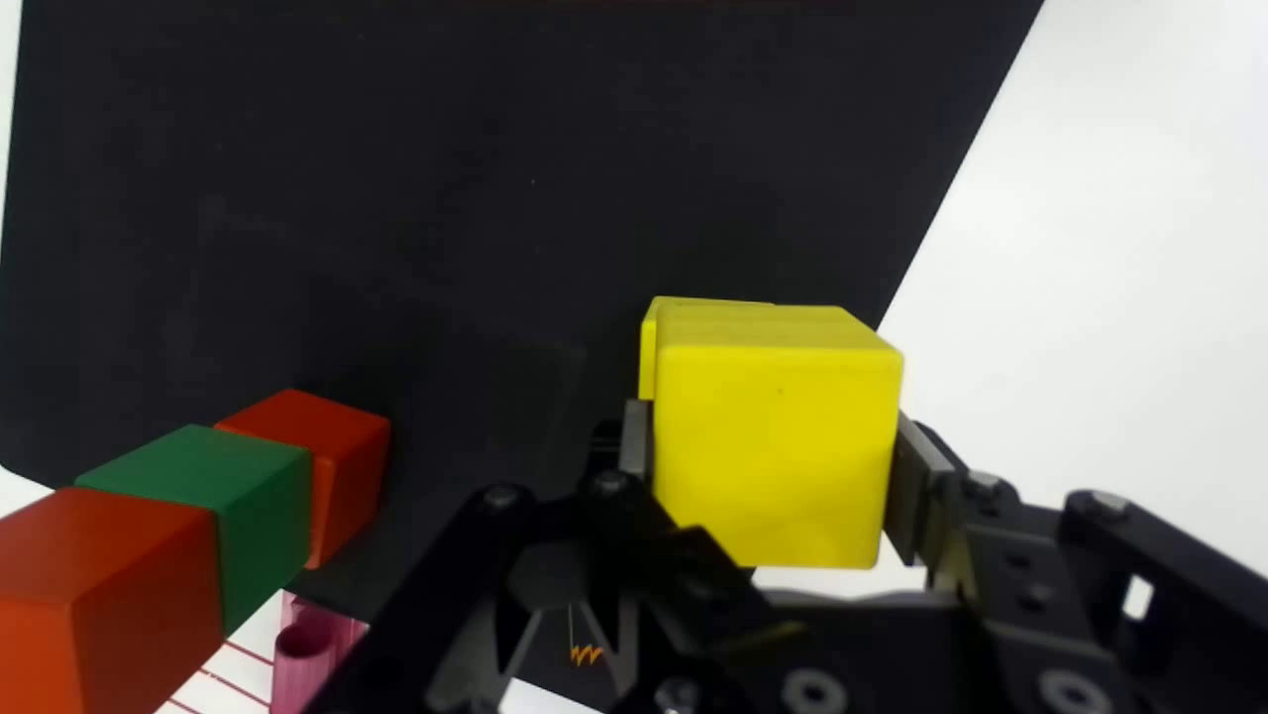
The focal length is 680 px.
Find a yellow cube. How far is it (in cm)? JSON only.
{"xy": [778, 446], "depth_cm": 14.6}
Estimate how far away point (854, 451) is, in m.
0.15
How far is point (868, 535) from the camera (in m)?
0.15
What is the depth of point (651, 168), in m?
0.26
